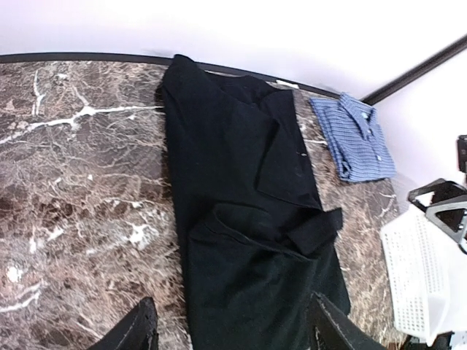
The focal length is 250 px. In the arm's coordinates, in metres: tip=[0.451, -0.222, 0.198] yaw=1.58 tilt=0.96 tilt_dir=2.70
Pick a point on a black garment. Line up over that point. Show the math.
Black garment: at (257, 233)
Where the gripper would land: (141, 287)
Gap right in the image ≈ 0.132 m
Gap up in the image ≈ 0.068 m
Image right, in the arm's axes = (cos(yaw), sin(yaw)) = (cos(1.58), sin(1.58)) = (-0.009, 1.000)
Image up, in the arm's axes = (-sin(yaw), cos(yaw)) = (-1.000, -0.009)
Move = gap right × image right + gap up × image up = 0.132 × (-0.009, 1.000) + 0.068 × (-1.000, -0.009) = (-0.069, 0.131) m
Target = tip + move = (0.451, -0.222) + (-0.069, 0.131) = (0.382, -0.091) m
Length of the move = √((-0.069)² + 0.131²) = 0.148 m
Lined up already (within 0.02 m)? 0.148 ≥ 0.02, so no
